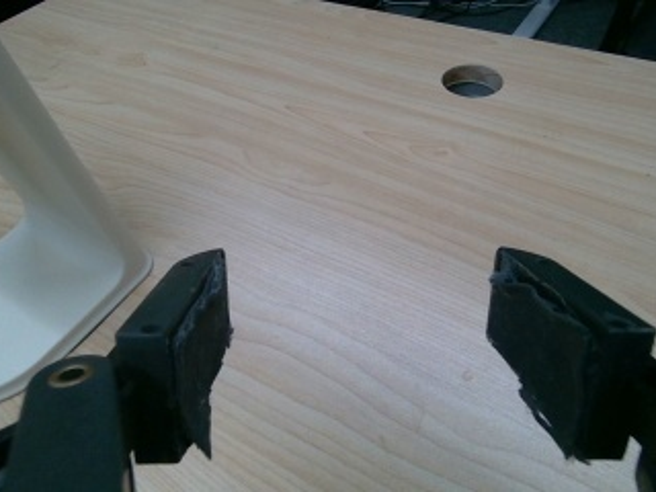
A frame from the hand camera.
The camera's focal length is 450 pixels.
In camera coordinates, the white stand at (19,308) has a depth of 10 in.
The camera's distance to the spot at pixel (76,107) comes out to 16 in.
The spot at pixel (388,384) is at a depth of 9 in.
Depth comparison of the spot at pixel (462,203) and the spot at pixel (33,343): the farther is the spot at pixel (462,203).
